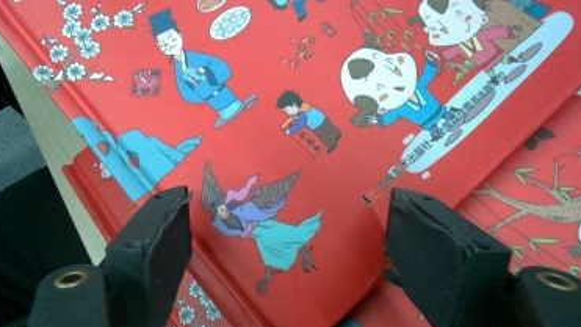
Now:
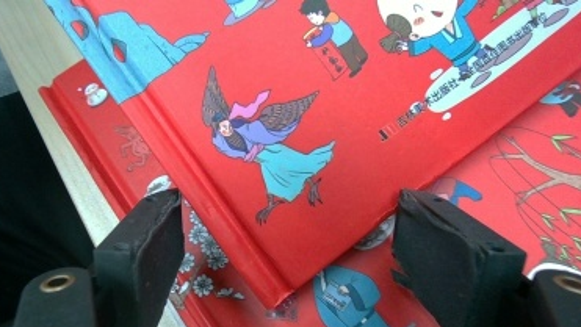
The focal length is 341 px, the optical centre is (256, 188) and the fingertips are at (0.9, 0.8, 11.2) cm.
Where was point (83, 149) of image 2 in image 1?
[98, 216]
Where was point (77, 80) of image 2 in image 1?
[93, 157]
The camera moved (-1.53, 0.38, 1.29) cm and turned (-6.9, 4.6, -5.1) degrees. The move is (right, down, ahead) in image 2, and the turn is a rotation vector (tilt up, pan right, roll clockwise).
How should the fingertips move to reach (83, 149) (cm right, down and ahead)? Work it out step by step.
In image 1: (98, 216)
Lens distortion: small
Without the rotation = (98, 216) rotated by (6.9, -4.6, 5.1) degrees = (63, 159)
Parallax in x = 63 - 83 = -20 px
Pixels from centre = 63 - 256 = -193 px
Depth = (focal length × move right - pixels from centre × move ahead) / parallax = (341 × (-1.53) - (-193) × 1.29) / (-20) = (-521.73 - (-248.97)) / (-20) = -272.76 / (-20) = 13.6 cm
Right of the camera = (x - centre x) × depth / focal length = (83 - 256) × 13.6 / 341 = -6.9 cm
Down from the camera = (y - centre y) × depth / focal length = (149 - 188) × 13.6 / 341 = -1.6 cm
From the fingertips = (right, down, depth) - fingertips = (-6.9, -1.6, 13.6) - (0.9, 0.8, 11.2) = (-7.8, -2.4, 2.4) cm
Between the fingers? no
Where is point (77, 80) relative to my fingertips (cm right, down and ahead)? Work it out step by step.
In image 1: (93, 157)
Lens distortion: small
Without the rotation = (93, 157) rotated by (6.9, -4.6, 5.1) degrees = (60, 96)
Parallax in x = 60 - 77 = -17 px
Pixels from centre = 60 - 256 = -196 px
Depth = (focal length × move right - pixels from centre × move ahead) / parallax = (341 × (-1.53) - (-196) × 1.29) / (-17) = (-521.73 - (-252.84)) / (-17) = -268.89 / (-17) = 15.8 cm
Right of the camera = (x - centre x) × depth / focal length = (77 - 256) × 15.8 / 341 = -8.3 cm
Down from the camera = (y - centre y) × depth / focal length = (80 - 188) × 15.8 / 341 = -5.0 cm
From the fingertips = (right, down, depth) - fingertips = (-8.3, -5.0, 15.8) - (0.9, 0.8, 11.2) = (-9.2, -5.8, 4.6) cm
Between the fingers? no
